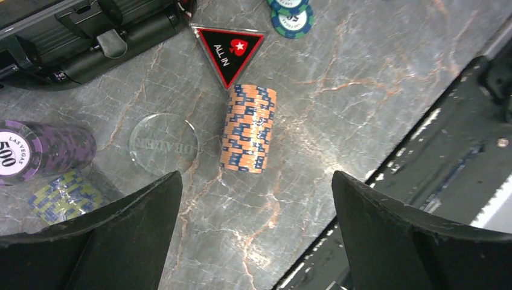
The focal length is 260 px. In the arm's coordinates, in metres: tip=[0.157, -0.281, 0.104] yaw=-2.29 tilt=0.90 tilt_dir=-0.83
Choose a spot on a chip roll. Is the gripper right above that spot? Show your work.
Chip roll: at (249, 128)
Spot straight below the gripper: (248, 170)
Gap right in the image ≈ 0.001 m
Gap up in the image ≈ 0.033 m
Image right, in the arm's axes = (cos(yaw), sin(yaw)) = (cos(-2.29), sin(-2.29)) = (-0.659, -0.752)
Image up, in the arm's axes = (-sin(yaw), cos(yaw)) = (0.752, -0.659)
Move = gap right × image right + gap up × image up = 0.001 × (-0.659, -0.752) + 0.033 × (0.752, -0.659) = (0.024, -0.022) m
Goal = tip + move = (0.157, -0.281) + (0.024, -0.022) = (0.181, -0.303) m
Distance to move = √(0.024² + (-0.022)²) = 0.033 m
Lined up (within 0.02 m)? 0.033 ≥ 0.02, so no
